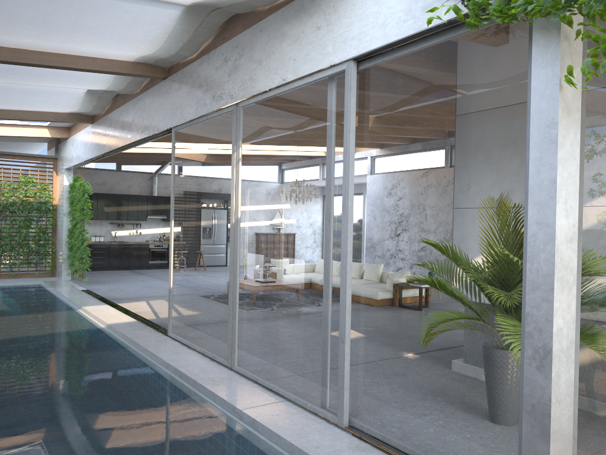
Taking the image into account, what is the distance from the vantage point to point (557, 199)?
2571mm

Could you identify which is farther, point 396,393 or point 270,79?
point 270,79

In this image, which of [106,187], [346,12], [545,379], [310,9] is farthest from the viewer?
[106,187]

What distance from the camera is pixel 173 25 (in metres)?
5.59

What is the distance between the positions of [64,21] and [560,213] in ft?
16.1

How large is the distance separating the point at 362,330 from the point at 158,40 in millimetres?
4047

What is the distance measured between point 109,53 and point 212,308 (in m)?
3.36

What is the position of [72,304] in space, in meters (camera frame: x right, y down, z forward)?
(-4.22, 1.41, 9.61)

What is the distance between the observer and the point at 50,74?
7181mm

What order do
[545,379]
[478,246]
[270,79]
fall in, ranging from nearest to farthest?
[545,379], [478,246], [270,79]

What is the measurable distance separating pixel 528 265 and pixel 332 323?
1.72 metres

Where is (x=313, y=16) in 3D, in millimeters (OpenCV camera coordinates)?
(89, -1711, 4267)

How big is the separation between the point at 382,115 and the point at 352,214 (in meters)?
0.75

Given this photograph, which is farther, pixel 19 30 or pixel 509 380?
pixel 19 30

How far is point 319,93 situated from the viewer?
4211mm

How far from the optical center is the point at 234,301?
5371 mm

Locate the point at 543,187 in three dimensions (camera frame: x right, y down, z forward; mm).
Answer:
(1202, -200, 2622)

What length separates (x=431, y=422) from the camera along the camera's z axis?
331 centimetres

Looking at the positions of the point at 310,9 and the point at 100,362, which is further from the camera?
the point at 100,362

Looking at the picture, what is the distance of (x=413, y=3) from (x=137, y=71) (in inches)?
180

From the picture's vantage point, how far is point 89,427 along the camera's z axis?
396cm

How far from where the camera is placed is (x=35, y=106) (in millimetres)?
9258

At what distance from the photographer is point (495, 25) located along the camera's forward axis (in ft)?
9.76
